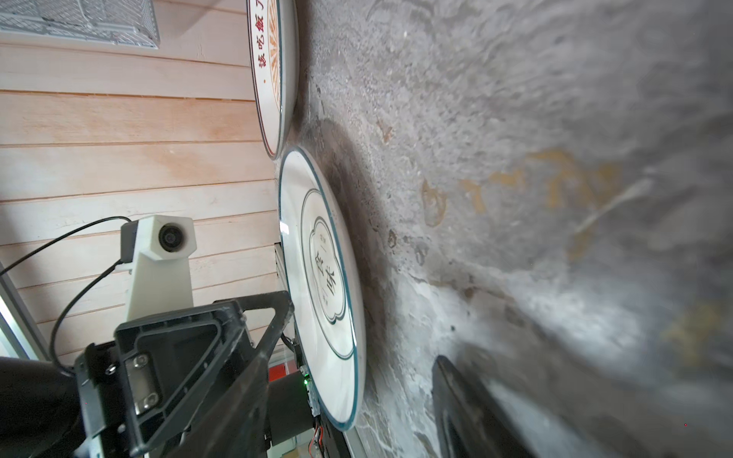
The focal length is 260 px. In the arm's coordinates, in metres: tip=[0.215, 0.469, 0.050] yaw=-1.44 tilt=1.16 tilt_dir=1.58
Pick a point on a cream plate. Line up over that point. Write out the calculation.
Cream plate: pixel (322, 274)
Going straight down, the gripper lands at: (427, 343)
Offset right in the picture ≈ -0.119 m
Offset up in the picture ≈ -0.030 m (measured parallel to the ground, though from here the point appears above the landing spot)
Picture right, in the arm's axes = (cos(yaw), sin(yaw)) = (cos(-1.44), sin(-1.44)) = (0.130, -0.991)
Picture up, in the arm's axes = (-sin(yaw), cos(yaw)) = (0.991, 0.130)
Move = offset right · picture right + offset up · picture up = -0.119 · (0.130, -0.991) + (-0.030) · (0.991, 0.130) = (-0.045, 0.114) m
Goal = tip + move = (0.215, 0.469) + (-0.045, 0.114) = (0.170, 0.583) m
Length of the move = √((-0.045)² + 0.114²) = 0.123 m
Lined up before the move (within 0.02 m)? 0.123 ≥ 0.02, so no
